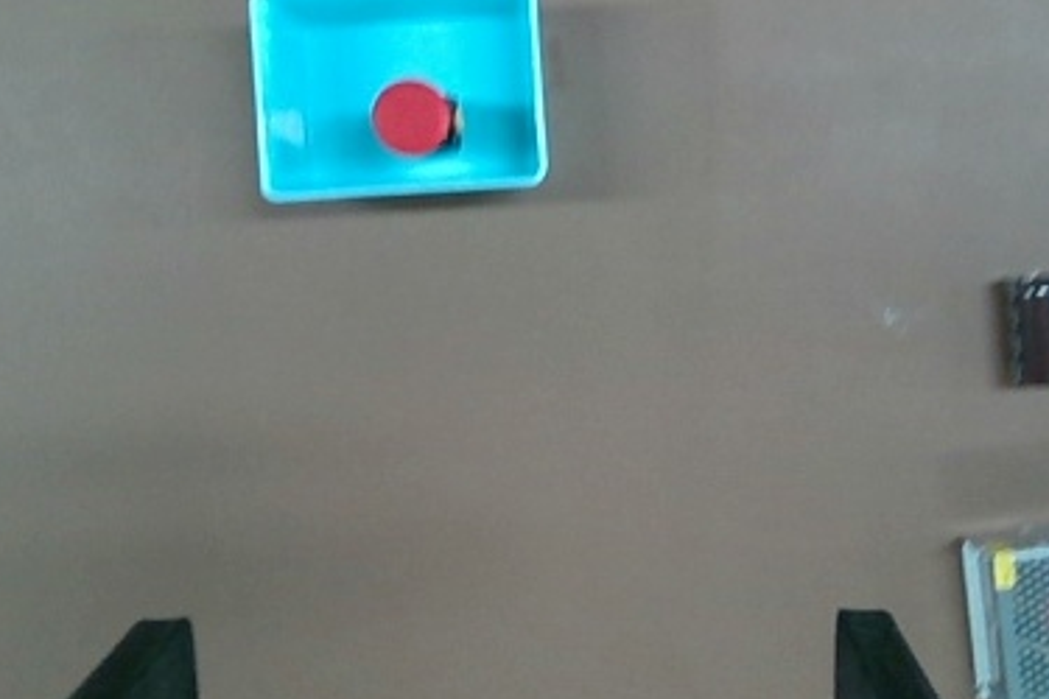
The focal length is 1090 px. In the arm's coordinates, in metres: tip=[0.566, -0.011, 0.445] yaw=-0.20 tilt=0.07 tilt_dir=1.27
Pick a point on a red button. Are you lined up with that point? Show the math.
Red button: at (418, 116)
Spot straight below the gripper: (569, 321)
Gap right in the picture ≈ -0.071 m
Gap up in the picture ≈ 0.111 m
Picture right, in the arm's axes = (cos(yaw), sin(yaw)) = (cos(-0.20), sin(-0.20)) = (0.980, -0.199)
Picture up, in the arm's axes = (-sin(yaw), cos(yaw)) = (0.199, 0.980)
Move = gap right × picture right + gap up × picture up = -0.071 × (0.980, -0.199) + 0.111 × (0.199, 0.980) = (-0.047, 0.123) m
New position = tip + move = (0.566, -0.011) + (-0.047, 0.123) = (0.519, 0.112) m
Length of the move = √((-0.047)² + 0.123²) = 0.132 m
Lined up (within 0.02 m)? 0.132 ≥ 0.02, so no
